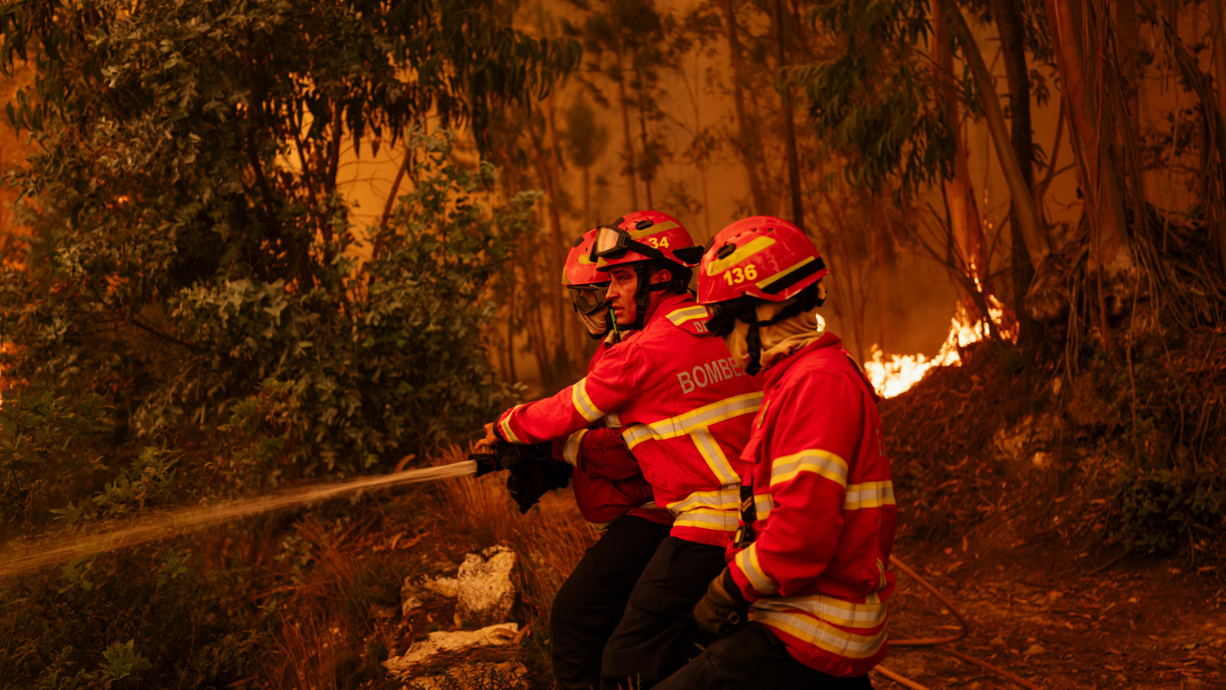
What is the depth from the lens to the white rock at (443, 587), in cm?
620.3
